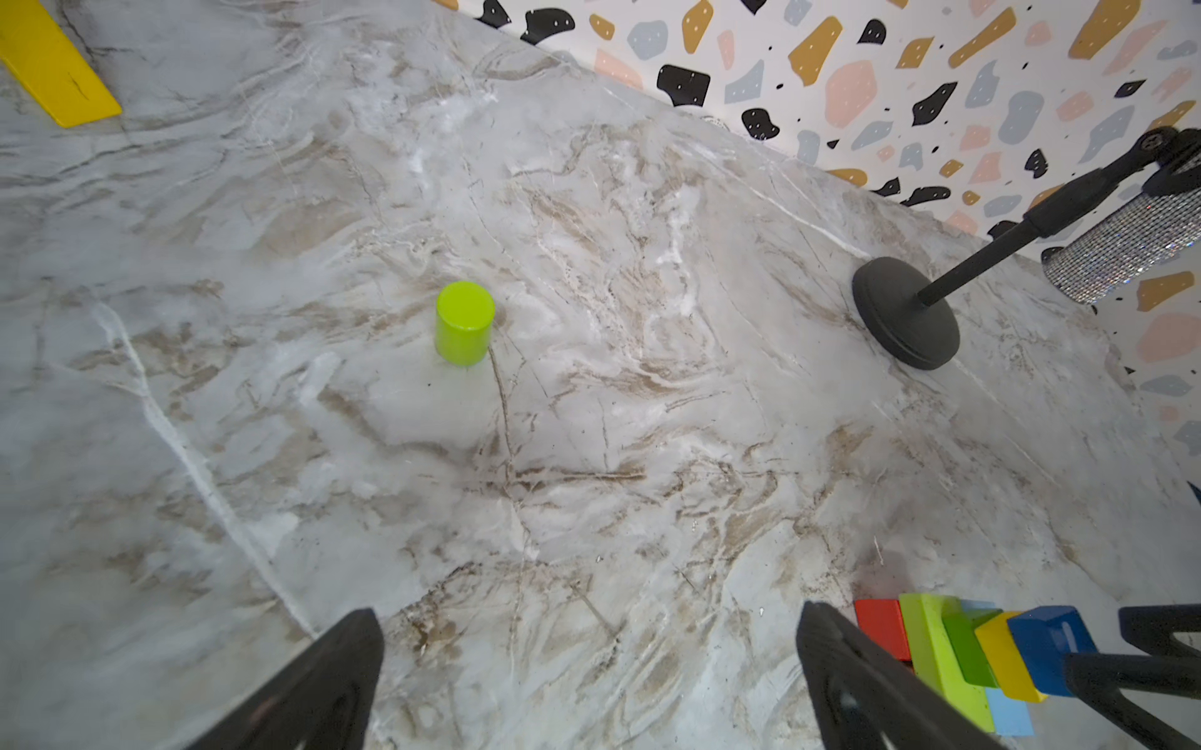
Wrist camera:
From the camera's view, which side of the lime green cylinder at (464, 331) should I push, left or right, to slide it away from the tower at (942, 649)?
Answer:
Right
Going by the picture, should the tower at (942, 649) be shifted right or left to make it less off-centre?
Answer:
Left
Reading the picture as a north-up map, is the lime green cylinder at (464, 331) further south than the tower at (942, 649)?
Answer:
No
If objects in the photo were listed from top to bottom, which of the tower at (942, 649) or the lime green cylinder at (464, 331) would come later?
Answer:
The tower
